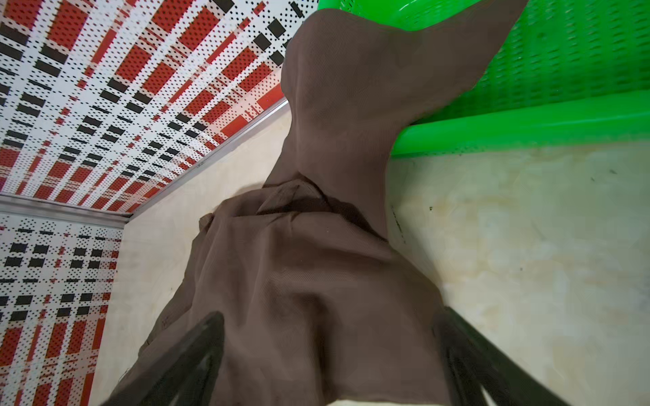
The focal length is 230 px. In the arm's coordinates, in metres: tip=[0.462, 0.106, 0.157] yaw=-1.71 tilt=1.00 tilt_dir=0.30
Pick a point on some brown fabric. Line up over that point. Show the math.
Brown fabric: at (328, 306)
Spot straight below the gripper: (398, 318)
Error right in the image: about -0.053 m
Error up in the image: about 0.007 m
Image right, in the arm's axes = (cos(yaw), sin(yaw)) = (cos(-1.71), sin(-1.71)) = (-0.139, -0.990)
Image up, in the arm's axes = (-sin(yaw), cos(yaw)) = (0.990, -0.139)
Move = error right * image right + error up * image up = -0.053 * (-0.139, -0.990) + 0.007 * (0.990, -0.139) = (0.014, 0.051) m
Goal = tip + move = (0.462, 0.106) + (0.014, 0.051) = (0.476, 0.157) m
Length of the move = sqrt(0.014^2 + 0.051^2) = 0.053 m
Lined up already (within 0.02 m)? 0.053 >= 0.02, so no
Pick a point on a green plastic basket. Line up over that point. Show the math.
Green plastic basket: at (572, 58)
Spot straight below the gripper: (398, 318)
Error right in the image: about 0.155 m
Error up in the image: about 0.183 m
Image right, in the arm's axes = (cos(yaw), sin(yaw)) = (cos(-1.71), sin(-1.71)) = (-0.139, -0.990)
Image up, in the arm's axes = (-sin(yaw), cos(yaw)) = (0.990, -0.139)
Move = error right * image right + error up * image up = 0.155 * (-0.139, -0.990) + 0.183 * (0.990, -0.139) = (0.160, -0.179) m
Goal = tip + move = (0.462, 0.106) + (0.160, -0.179) = (0.622, -0.073) m
Length of the move = sqrt(0.160^2 + (-0.179)^2) = 0.240 m
Lined up already (within 0.02 m)? 0.240 >= 0.02, so no
